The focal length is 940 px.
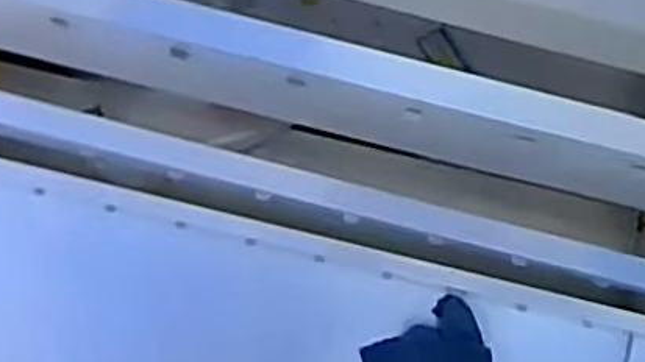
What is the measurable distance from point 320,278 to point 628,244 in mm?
365

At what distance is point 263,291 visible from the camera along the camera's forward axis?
1.143 meters

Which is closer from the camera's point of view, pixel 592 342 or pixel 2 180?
pixel 2 180

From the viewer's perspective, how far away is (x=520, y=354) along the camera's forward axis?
3.826 feet

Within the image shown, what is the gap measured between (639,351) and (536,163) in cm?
43.9

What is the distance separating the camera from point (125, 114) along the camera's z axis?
1086 millimetres

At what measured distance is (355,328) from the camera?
1108 mm

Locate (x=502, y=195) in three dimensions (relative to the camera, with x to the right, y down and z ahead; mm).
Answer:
(213, 18, 1113)

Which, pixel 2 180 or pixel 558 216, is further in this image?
pixel 558 216

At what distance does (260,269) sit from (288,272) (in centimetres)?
3.8

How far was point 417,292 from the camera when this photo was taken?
1117 mm

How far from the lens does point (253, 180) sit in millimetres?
760

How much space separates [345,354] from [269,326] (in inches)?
3.97

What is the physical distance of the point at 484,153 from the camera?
2.608 ft

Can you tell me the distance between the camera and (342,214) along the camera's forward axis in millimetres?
760

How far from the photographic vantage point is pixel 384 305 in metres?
1.107

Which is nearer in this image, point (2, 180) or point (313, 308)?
point (2, 180)

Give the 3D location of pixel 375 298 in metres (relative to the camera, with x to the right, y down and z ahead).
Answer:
(0.063, 0.140, 1.106)

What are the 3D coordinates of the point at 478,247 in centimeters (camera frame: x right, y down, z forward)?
(12.9, 5.5, 77.2)

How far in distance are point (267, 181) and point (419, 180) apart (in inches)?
15.42

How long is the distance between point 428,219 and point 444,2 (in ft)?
0.830
